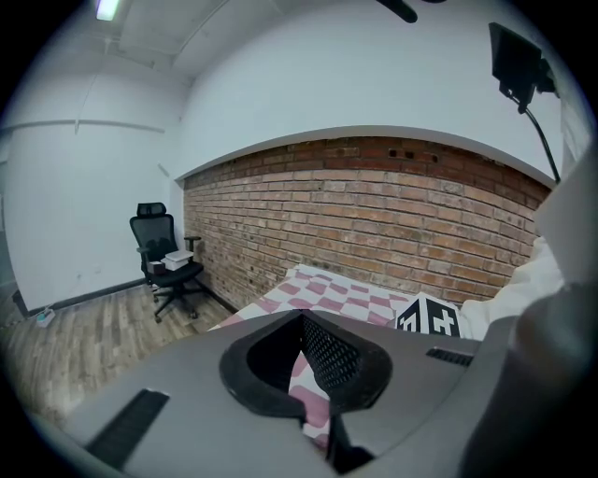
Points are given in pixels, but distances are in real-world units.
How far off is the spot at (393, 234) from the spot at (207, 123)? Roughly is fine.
1641 mm
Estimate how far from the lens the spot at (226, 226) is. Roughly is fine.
1136 mm
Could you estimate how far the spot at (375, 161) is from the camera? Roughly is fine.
552 mm
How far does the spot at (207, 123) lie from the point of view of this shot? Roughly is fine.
916 mm
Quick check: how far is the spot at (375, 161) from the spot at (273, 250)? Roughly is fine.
764 mm
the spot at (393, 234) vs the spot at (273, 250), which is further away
the spot at (273, 250)
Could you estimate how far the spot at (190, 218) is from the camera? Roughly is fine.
1551 mm
